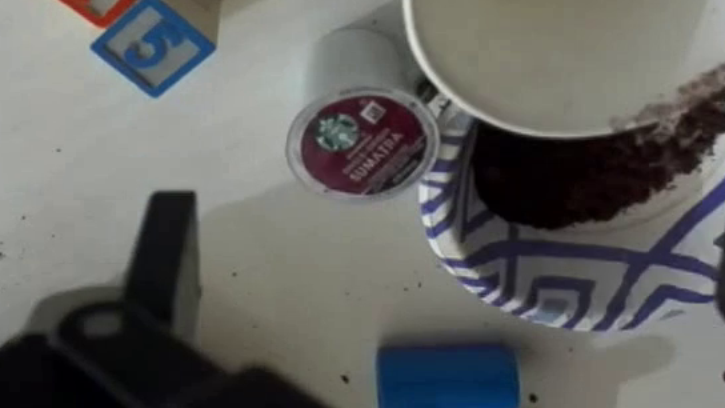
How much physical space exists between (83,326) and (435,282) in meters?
0.313

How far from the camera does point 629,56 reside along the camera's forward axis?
24.4cm

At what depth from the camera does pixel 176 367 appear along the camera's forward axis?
107 millimetres

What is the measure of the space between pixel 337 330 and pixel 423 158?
139mm

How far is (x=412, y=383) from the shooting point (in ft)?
1.415

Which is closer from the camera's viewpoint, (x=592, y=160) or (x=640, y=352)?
(x=592, y=160)

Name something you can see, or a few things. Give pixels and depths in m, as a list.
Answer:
- coffee pod (363, 144): 0.311 m
- bowl (600, 272): 0.384 m

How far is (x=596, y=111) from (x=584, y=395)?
269mm

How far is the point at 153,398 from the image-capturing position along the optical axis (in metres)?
0.099

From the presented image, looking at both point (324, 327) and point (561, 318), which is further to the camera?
point (324, 327)

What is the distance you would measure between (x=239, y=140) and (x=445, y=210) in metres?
0.082

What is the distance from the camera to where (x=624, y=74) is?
0.789ft

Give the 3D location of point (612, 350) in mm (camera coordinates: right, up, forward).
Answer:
(110, -64, 454)

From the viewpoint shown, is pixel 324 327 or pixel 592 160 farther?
pixel 324 327

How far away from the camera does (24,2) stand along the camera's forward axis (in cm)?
31.6

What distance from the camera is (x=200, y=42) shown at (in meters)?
0.298

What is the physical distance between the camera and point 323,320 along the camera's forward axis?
429mm

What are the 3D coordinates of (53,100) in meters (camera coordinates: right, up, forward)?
(-0.111, 0.037, 0.343)
